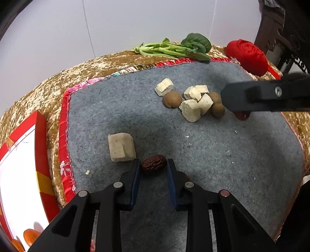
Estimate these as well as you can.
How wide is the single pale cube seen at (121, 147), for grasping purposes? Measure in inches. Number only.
1.0
